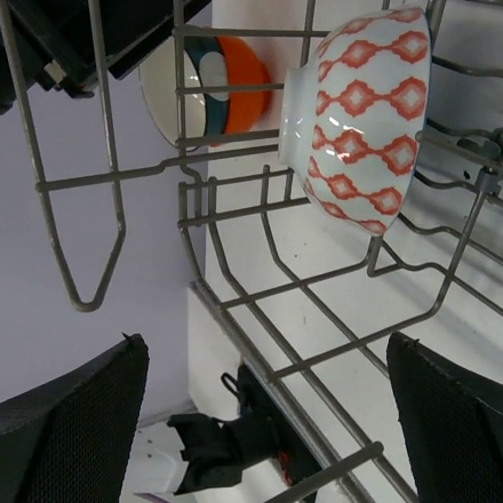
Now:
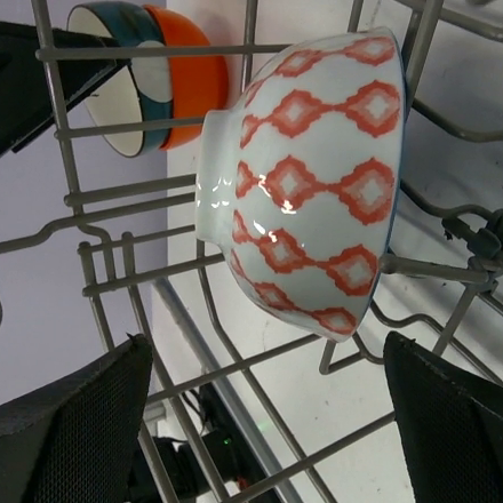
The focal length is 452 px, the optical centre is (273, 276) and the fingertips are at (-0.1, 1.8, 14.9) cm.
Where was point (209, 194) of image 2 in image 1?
[293, 125]
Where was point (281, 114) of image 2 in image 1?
[348, 55]
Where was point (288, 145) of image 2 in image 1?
[354, 73]
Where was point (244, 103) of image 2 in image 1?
[317, 56]
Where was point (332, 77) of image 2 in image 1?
[381, 30]
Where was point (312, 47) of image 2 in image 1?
[364, 17]
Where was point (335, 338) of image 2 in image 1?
[384, 223]
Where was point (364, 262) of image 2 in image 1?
[408, 147]
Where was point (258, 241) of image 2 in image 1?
[334, 142]
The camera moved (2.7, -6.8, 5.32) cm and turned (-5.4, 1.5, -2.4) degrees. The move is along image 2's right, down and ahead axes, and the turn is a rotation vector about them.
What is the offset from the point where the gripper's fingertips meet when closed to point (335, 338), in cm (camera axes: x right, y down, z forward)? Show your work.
In image 1: (384, 223)
Lens distortion: small
Without the rotation = (384, 223) rotated by (5.4, -1.5, 2.4) degrees = (376, 184)
Disparity in y = 184 − 338 = -154 px
Pixels from centre = 184 − 276 = -92 px
Depth = (focal length × move down − pixels from centre × move ahead) ÷ disparity = (452 × (-6.8) − (-92) × 5.32) ÷ (-154) = (-3073.6 − (-489.44)) ÷ (-154) = -2584.16 ÷ (-154) = 16.8 cm
Right of the camera = (x − centre x) × depth ÷ focal length = (335 − 273) × 16.8 ÷ 452 = 2.3 cm
Down from the camera = (y − centre y) × depth ÷ focal length = (338 − 276) × 16.8 ÷ 452 = 2.3 cm
Offset = (right, down, depth) − fingertips = (2.3, 2.3, 16.8) − (-0.1, 1.8, 14.9) = (2.4, 0.5, 1.9) cm
Between the fingers? maybe
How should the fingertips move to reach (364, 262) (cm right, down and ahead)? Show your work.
In image 1: (408, 147)
Lens distortion: small
Without the rotation = (408, 147) rotated by (5.4, -1.5, 2.4) degrees = (406, 106)
Disparity in y = 106 − 262 = -156 px
Pixels from centre = 106 − 276 = -170 px
Depth = (focal length × move down − pixels from centre × move ahead) ÷ disparity = (452 × (-6.8) − (-170) × 5.32) ÷ (-156) = (-3073.6 − (-904.4)) ÷ (-156) = -2169.2 ÷ (-156) = 13.9 cm
Right of the camera = (x − centre x) × depth ÷ focal length = (364 − 273) × 13.9 ÷ 452 = 2.8 cm
Down from the camera = (y − centre y) × depth ÷ focal length = (262 − 276) × 13.9 ÷ 452 = -0.4 cm
Offset = (right, down, depth) − fingertips = (2.8, -0.4, 13.9) − (-0.1, 1.8, 14.9) = (2.9, -2.2, -1.0) cm
Between the fingers? no
